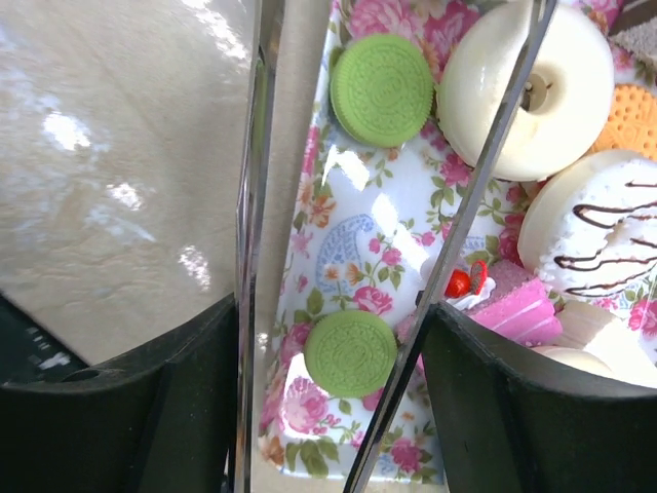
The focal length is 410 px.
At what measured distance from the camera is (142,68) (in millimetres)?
161

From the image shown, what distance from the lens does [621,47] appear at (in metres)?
0.189

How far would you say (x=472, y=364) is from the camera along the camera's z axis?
89 millimetres

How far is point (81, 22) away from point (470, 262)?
0.194m

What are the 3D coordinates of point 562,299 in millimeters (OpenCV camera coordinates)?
(119, 25, 212)

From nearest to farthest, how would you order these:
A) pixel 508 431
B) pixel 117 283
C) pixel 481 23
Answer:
pixel 508 431
pixel 481 23
pixel 117 283

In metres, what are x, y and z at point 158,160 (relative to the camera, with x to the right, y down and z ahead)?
(-0.075, -0.039, 0.169)

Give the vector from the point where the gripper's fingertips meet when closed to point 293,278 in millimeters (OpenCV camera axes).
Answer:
(-18, -7, 27)

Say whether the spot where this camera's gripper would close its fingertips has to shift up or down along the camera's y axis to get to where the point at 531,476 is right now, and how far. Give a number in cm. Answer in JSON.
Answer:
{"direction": "down", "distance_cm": 2.0}

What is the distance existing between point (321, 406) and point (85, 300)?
120 millimetres

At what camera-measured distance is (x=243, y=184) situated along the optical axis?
17.6 centimetres

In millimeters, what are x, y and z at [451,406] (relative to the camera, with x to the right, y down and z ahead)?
(30, 40, 106)

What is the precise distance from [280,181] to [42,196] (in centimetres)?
9.8

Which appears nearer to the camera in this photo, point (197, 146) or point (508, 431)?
point (508, 431)

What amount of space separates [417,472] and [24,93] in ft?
0.808

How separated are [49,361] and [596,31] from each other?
26.5 centimetres

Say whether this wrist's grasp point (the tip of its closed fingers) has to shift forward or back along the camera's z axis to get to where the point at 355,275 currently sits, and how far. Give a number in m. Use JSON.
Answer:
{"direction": "forward", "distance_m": 0.041}

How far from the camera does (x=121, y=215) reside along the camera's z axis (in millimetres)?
171

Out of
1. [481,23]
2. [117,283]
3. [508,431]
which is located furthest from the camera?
[117,283]

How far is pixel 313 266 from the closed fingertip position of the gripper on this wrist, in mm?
40

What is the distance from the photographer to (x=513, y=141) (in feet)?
0.521

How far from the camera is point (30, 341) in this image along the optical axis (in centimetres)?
17.4

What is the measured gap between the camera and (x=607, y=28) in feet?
0.610

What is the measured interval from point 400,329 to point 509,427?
127mm

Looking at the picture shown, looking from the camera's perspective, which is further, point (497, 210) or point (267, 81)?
point (497, 210)

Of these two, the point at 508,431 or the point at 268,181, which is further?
the point at 268,181

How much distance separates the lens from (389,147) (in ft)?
0.567
